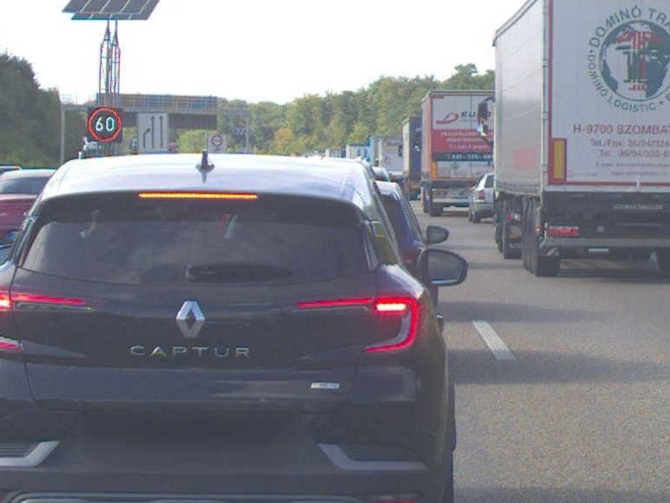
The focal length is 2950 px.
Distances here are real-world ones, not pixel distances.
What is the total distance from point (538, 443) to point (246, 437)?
703 centimetres

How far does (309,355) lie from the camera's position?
9.55 m

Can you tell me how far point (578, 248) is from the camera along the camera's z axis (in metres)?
41.0

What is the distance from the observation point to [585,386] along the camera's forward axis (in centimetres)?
2056

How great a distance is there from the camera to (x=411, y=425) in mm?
9499

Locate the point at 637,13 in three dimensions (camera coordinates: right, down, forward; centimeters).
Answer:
(395, -308, 3843)

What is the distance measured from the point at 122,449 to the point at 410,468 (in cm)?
93

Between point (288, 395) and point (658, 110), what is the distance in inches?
1155

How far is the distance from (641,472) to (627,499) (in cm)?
132

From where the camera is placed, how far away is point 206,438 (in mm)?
9546

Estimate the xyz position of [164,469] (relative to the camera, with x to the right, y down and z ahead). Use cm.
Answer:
(-55, 70, 959)

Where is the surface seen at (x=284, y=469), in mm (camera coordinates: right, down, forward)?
(-165, 699, 9554)

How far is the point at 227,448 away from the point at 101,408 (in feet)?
1.46

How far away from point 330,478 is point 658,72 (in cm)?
2934

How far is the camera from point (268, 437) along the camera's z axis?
9.53 m

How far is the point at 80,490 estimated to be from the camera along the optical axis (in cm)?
947

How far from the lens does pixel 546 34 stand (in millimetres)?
38171

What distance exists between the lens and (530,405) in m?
19.0
